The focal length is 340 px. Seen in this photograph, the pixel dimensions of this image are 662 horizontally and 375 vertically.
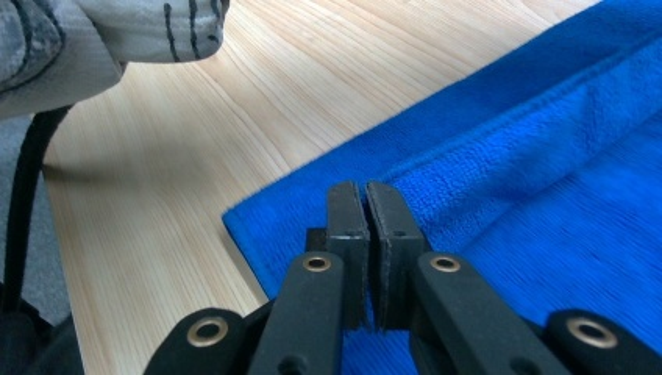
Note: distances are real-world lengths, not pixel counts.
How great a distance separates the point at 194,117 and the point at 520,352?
21.5 centimetres

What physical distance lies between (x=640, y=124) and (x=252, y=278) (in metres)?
0.22

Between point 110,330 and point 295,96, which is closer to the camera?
point 110,330

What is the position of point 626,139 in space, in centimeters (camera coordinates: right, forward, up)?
(15.8, 18.0, 2.5)

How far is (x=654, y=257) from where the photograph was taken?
13.0cm

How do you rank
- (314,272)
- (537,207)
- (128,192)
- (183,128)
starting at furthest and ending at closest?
(183,128) > (128,192) > (537,207) > (314,272)

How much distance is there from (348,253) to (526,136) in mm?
123

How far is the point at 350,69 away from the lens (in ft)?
0.77

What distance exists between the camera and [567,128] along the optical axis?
16.5 centimetres

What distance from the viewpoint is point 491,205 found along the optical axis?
15.2 centimetres

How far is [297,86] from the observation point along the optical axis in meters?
0.23

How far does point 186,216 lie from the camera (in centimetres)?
17.1

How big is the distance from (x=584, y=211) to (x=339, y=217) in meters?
0.14

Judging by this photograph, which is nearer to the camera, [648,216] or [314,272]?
[314,272]

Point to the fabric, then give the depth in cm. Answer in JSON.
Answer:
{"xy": [547, 157], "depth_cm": 16.3}

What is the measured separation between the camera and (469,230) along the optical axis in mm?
147

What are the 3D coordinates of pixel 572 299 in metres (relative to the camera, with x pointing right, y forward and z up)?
(0.085, 0.119, -0.040)

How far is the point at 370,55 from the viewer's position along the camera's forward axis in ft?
0.80
